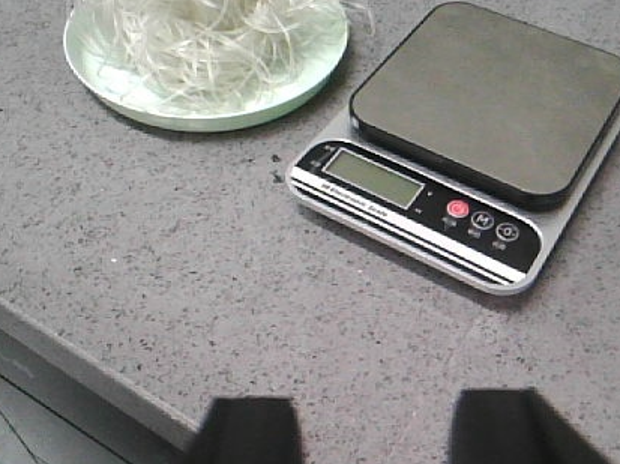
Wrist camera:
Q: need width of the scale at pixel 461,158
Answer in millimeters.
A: approximately 140 millimeters
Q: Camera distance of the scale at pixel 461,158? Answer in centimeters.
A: approximately 40.2 centimeters
